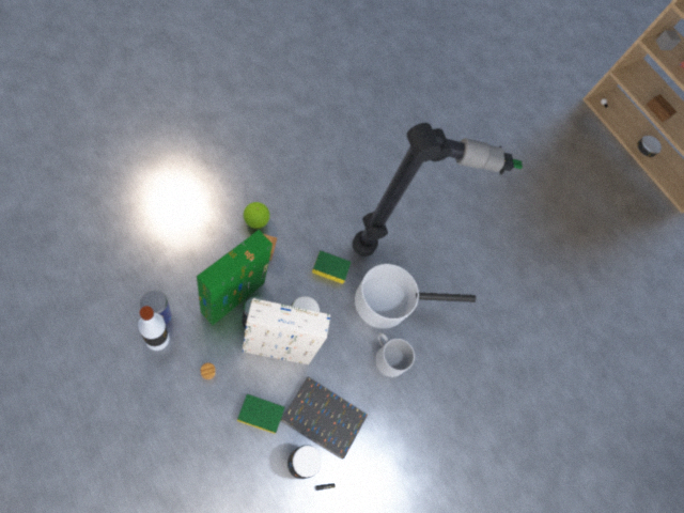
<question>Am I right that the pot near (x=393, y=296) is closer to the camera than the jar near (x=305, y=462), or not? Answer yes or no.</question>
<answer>No.</answer>
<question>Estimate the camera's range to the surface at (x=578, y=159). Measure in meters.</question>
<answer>1.98 m.</answer>
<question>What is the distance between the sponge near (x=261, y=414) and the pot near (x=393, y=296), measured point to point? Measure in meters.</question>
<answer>About 0.52 m.</answer>
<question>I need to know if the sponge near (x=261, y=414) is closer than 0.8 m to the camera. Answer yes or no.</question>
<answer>No.</answer>
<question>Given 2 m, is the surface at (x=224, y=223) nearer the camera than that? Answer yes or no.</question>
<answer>Yes.</answer>
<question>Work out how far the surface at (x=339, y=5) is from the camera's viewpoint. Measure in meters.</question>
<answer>2.06 m, roughly.</answer>
